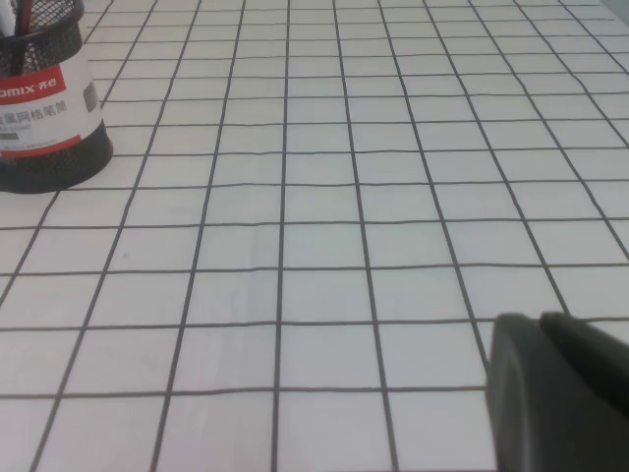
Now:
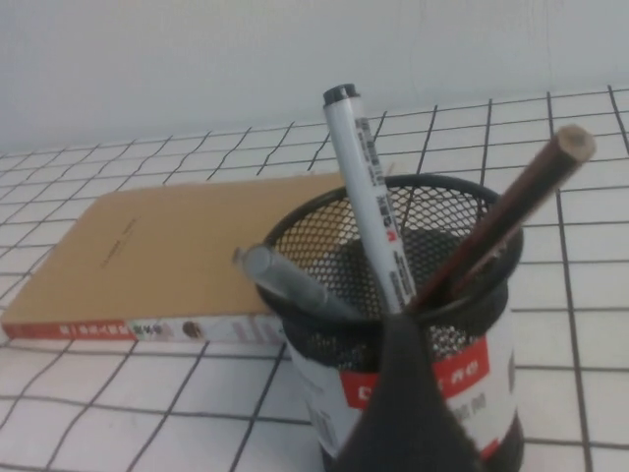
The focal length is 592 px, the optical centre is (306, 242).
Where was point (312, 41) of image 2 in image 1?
out of view
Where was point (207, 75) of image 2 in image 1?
out of view
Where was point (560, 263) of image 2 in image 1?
[170, 76]
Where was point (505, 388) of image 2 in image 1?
[83, 105]
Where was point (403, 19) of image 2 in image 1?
out of view
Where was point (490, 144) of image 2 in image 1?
[154, 6]
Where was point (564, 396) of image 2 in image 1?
[143, 137]
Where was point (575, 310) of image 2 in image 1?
[167, 99]
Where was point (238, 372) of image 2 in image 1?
out of view
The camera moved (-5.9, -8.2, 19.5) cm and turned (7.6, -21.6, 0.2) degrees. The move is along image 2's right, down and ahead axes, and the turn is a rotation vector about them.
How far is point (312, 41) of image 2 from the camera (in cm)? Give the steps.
Same point in image 1: out of view, so can't triangulate
Depth by eye ≈ 56.2 cm
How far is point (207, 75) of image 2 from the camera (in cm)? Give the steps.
Same point in image 1: out of view, so can't triangulate
Depth by eye ≈ 61.0 cm
